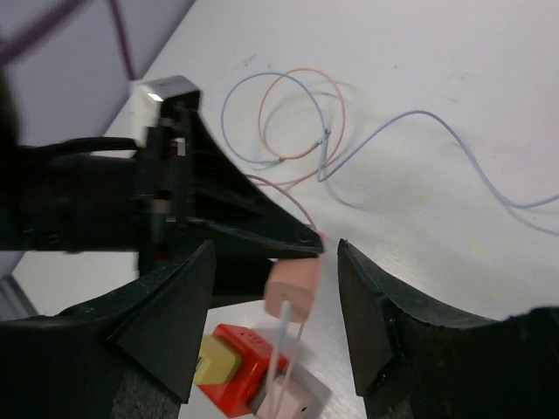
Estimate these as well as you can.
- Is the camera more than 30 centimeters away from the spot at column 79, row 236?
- No
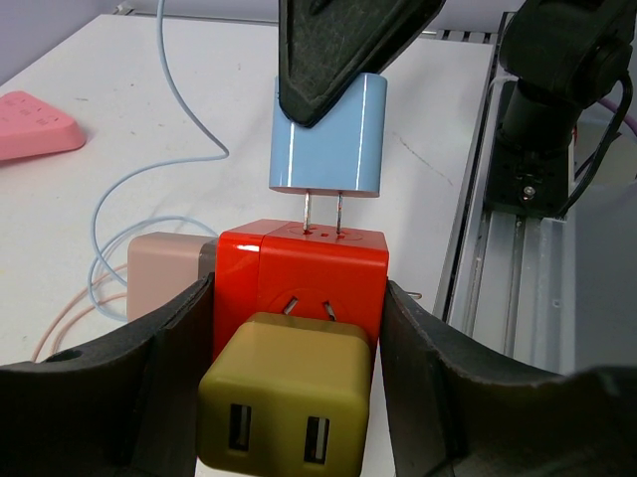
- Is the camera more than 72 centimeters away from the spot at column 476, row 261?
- No
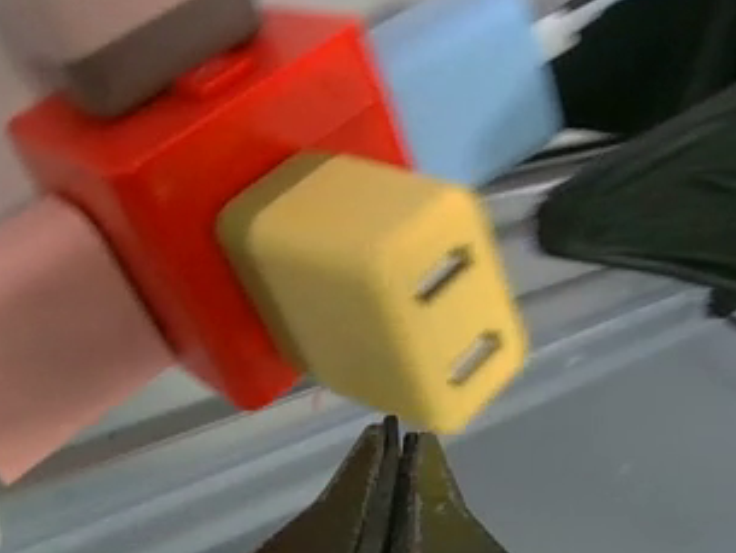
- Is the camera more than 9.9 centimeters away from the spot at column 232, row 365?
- Yes
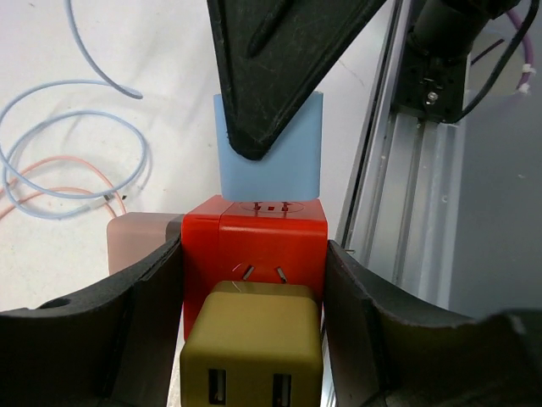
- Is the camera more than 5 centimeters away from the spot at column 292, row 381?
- Yes
